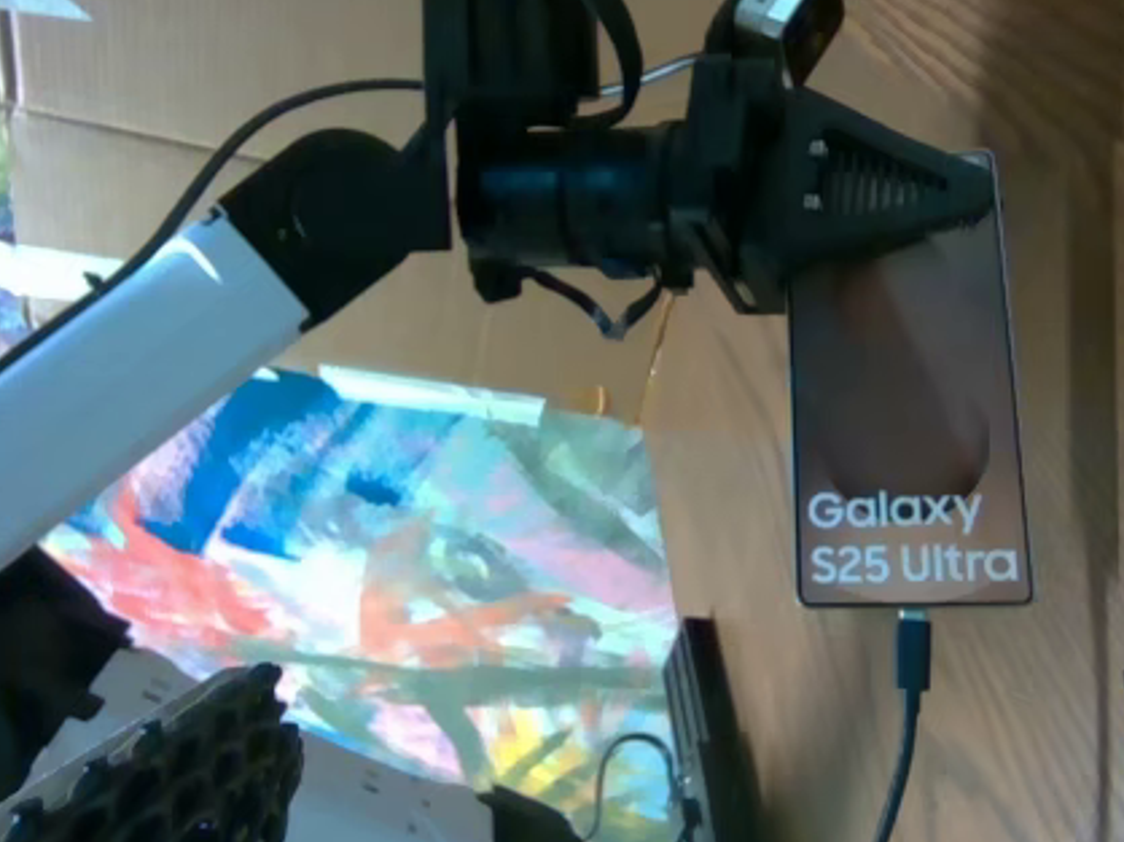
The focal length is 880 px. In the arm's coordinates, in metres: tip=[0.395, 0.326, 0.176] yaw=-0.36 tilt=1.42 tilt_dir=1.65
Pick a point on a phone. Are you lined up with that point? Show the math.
Phone: at (912, 520)
Spot straight below the gripper: right of the image
Gap right in the image ~ -0.114 m
Gap up in the image ~ 0.114 m
Image right, in the arm's axes = (cos(yaw), sin(yaw)) = (cos(-0.36), sin(-0.36)) = (0.936, -0.352)
Image up, in the arm's axes = (-sin(yaw), cos(yaw)) = (0.352, 0.936)
Move = gap right * image right + gap up * image up = -0.114 * (0.936, -0.352) + 0.114 * (0.352, 0.936) = (-0.067, 0.147) m
New position = tip + move = (0.395, 0.326) + (-0.067, 0.147) = (0.328, 0.473) m
Length of the move = sqrt((-0.067)**2 + 0.147**2) = 0.162 m
Lined up (within 0.02 m)? 0.162 >= 0.02, so no
